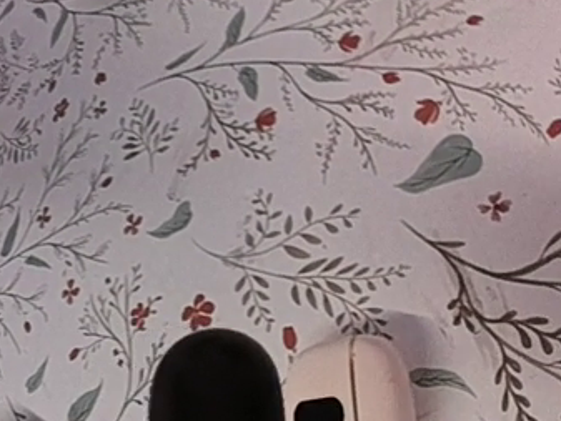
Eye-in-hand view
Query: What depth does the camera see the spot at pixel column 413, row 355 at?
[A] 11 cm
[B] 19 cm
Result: B
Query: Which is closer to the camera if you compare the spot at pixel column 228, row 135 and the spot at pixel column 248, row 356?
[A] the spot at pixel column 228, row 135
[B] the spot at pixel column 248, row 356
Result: B
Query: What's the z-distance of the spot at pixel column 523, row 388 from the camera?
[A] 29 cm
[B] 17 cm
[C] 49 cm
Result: B
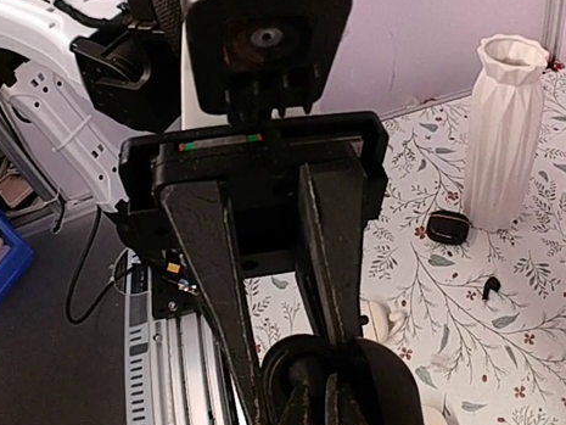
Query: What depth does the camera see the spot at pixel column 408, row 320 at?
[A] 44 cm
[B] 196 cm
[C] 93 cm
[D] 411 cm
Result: A
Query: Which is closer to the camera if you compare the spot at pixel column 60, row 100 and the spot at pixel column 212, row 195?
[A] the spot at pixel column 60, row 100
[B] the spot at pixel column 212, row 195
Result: B
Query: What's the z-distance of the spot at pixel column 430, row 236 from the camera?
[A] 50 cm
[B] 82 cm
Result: A
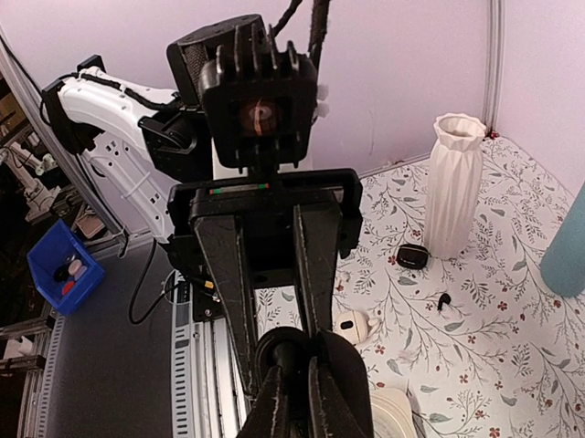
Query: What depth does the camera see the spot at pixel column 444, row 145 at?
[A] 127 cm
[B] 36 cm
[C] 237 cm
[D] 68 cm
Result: B
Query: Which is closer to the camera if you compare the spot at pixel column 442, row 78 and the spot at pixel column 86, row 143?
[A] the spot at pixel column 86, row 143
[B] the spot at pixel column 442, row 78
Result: A
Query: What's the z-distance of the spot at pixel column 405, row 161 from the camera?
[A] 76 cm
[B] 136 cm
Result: A
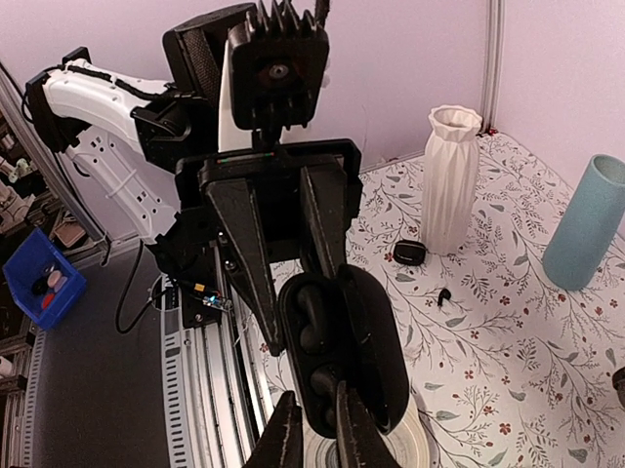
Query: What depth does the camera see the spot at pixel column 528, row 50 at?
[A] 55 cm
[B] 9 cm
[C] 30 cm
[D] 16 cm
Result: A
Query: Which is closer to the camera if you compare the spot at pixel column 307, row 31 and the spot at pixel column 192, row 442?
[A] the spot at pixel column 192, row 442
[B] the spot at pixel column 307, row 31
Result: B
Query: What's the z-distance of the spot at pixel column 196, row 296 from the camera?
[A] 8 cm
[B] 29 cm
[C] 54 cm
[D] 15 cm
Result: C
